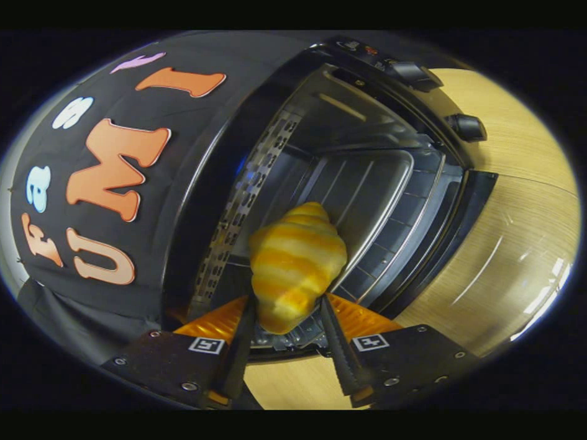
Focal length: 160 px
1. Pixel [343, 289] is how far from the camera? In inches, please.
5.8 in
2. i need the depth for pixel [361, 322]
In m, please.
0.086 m
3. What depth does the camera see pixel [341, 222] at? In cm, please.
17.0 cm
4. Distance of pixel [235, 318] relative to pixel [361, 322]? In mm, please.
93 mm
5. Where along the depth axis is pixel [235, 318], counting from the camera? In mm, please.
91 mm
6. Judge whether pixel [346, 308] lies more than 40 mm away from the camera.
yes
